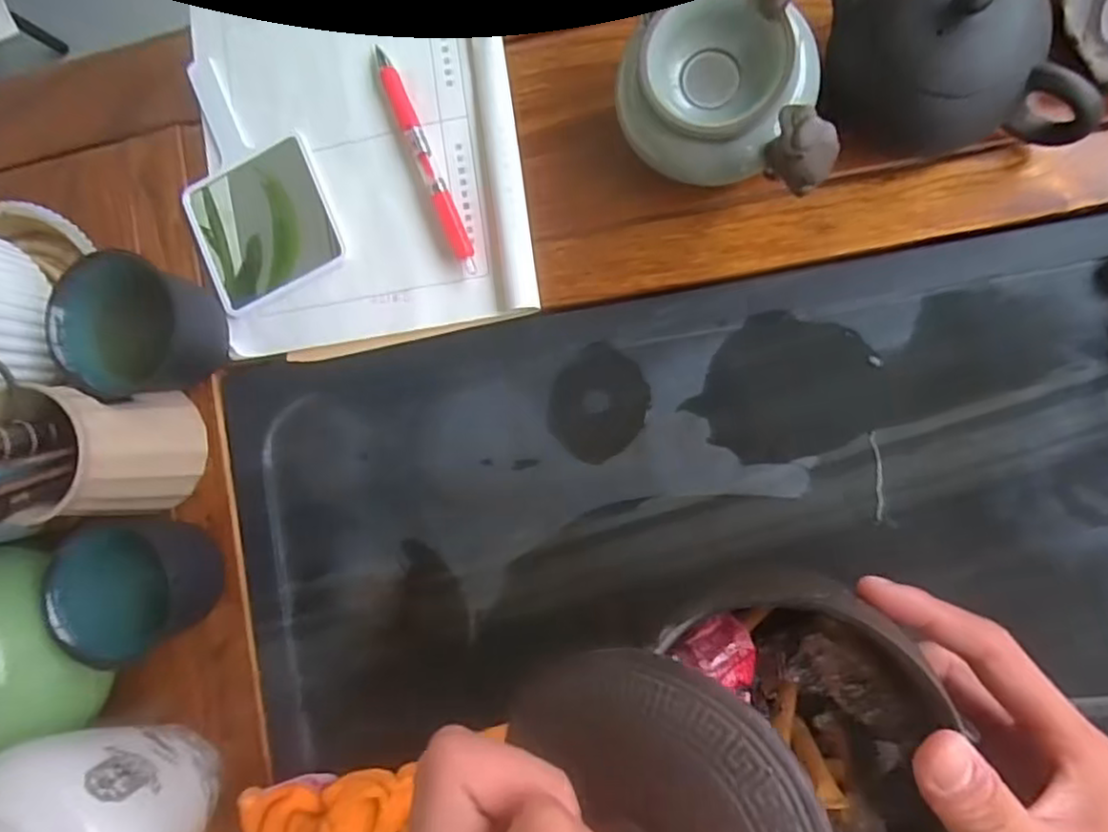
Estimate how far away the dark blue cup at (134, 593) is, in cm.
38.6
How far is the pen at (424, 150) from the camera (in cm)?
38.5
